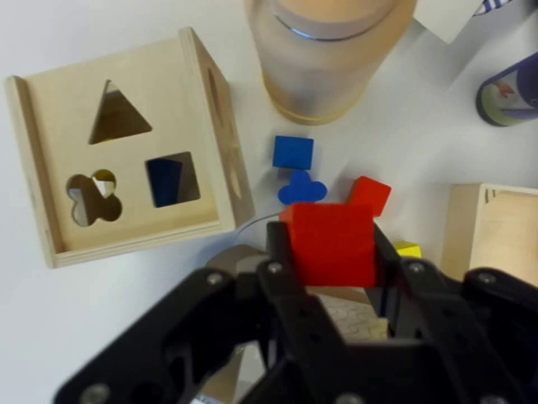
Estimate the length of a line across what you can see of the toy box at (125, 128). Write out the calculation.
Physical size ≈ 13.7 cm
Edge pixels: (108, 55), (153, 246)
Size in the image = √((153 - 108)² + (246 - 55)²) = 196 px
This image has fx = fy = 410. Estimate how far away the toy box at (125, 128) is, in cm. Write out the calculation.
Distance = focal length · physical size / size in the image = 410 · 13.7 / 196 = 28.7 cm
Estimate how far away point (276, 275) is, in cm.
12.2
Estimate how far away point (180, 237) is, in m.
0.279
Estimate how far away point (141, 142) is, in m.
0.290
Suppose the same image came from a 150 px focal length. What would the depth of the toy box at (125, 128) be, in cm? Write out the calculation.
Distance = focal length · physical size / size in the image = 150 · 13.7 / 196 = 10.5 cm
